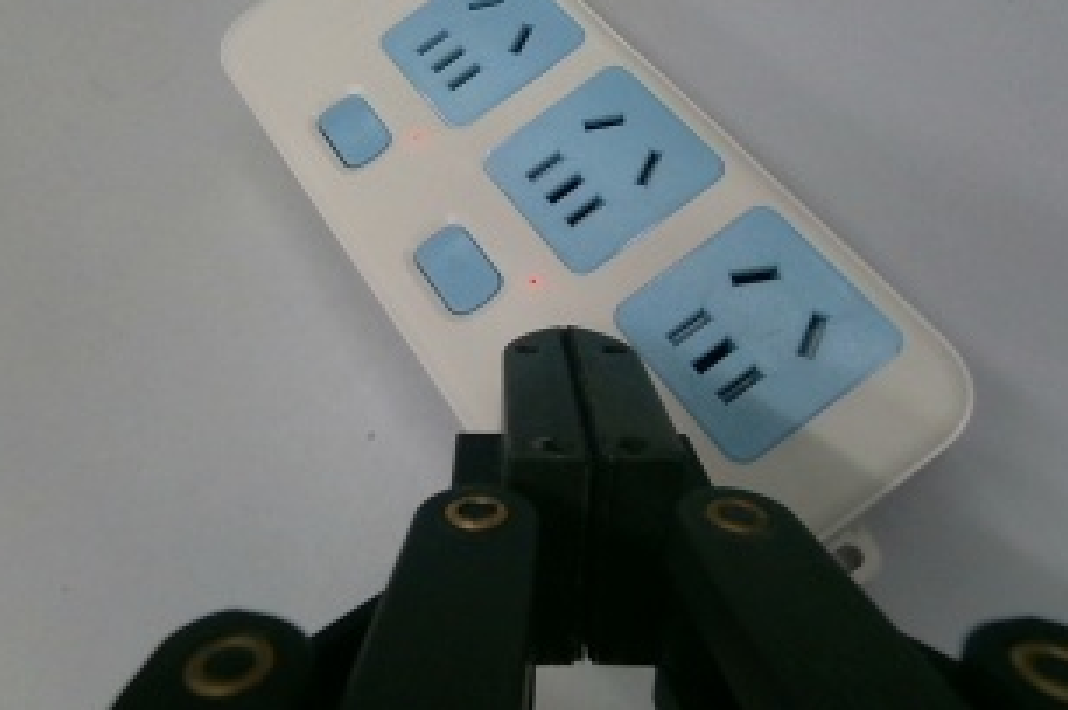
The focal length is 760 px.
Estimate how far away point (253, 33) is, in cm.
17.7
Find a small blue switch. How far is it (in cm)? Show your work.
Location: (456, 271)
Opposite edges: (435, 287), (480, 253)
Apparent span = √((480 − 435)² + (287 − 253)²) = 56 px
Physical span ≈ 1.0 cm
Distance = focal length × physical span / apparent span = 760 × 1.0 / 56 = 13.6 cm
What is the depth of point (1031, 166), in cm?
15.3
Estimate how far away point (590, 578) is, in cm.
7.5
